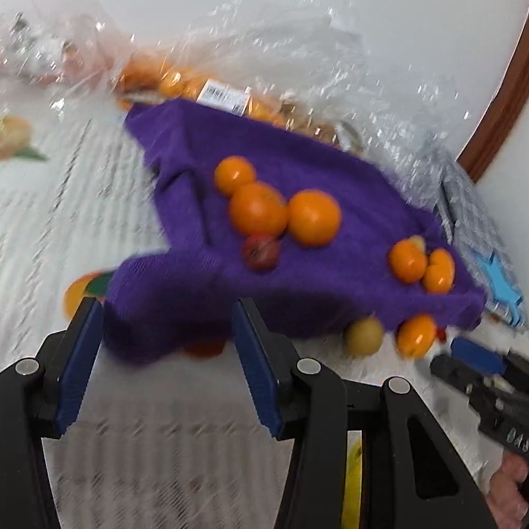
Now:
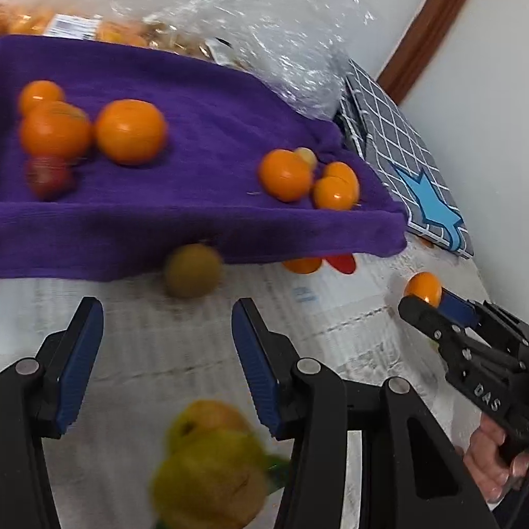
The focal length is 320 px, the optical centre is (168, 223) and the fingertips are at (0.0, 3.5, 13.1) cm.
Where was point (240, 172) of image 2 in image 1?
[373, 256]
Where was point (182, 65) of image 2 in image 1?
[322, 152]
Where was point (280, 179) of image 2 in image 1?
[406, 266]
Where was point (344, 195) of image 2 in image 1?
[446, 279]
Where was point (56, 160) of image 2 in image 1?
[270, 239]
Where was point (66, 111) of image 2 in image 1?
[272, 196]
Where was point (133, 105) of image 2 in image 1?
[319, 196]
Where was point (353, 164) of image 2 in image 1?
[450, 252]
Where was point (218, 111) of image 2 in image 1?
[351, 198]
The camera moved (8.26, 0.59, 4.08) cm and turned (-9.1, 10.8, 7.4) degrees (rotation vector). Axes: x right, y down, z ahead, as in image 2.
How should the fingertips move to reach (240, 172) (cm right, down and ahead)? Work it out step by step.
In image 1: (373, 256)
Lens distortion: too large to triangulate
Depth ~ 23.1 cm
Right of the camera ~ 5.4 cm
Down from the camera ~ -3.8 cm
From the fingertips = (right, down, depth) - fingertips = (5.4, -3.8, 23.1) - (0.0, 3.5, 13.1) = (5.4, -7.3, 10.0) cm
Between the fingers? no
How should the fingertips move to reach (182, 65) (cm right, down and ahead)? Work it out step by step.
In image 1: (322, 152)
Lens distortion: too large to triangulate
Depth ~ 28.6 cm
Right of the camera ~ 1.4 cm
Down from the camera ~ -15.4 cm
From the fingertips = (right, down, depth) - fingertips = (1.4, -15.4, 28.6) - (0.0, 3.5, 13.1) = (1.4, -18.9, 15.5) cm
Between the fingers? no
